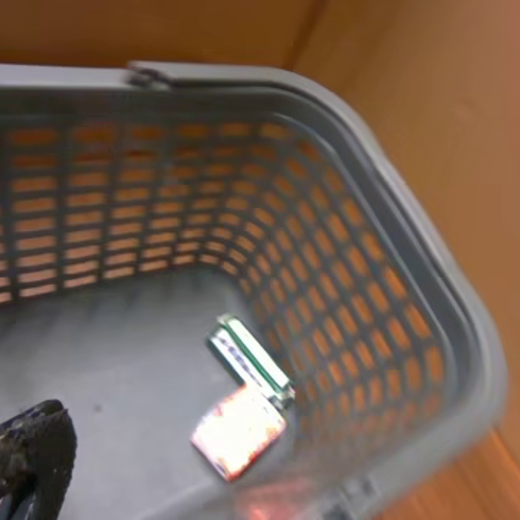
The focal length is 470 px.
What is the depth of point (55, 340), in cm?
42.3
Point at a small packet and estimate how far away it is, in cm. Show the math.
Location: (240, 426)
Endpoints: (208, 459), (267, 400)
Apparent size = √((267 - 208)² + (459 - 400)²) = 83 px
Real size ≈ 7.4 cm
Distance from the camera = focal length × real size / apparent size = 470 × 7.4 / 83 = 41.9 cm
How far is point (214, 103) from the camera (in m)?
0.338
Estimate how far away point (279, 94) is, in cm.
36.0
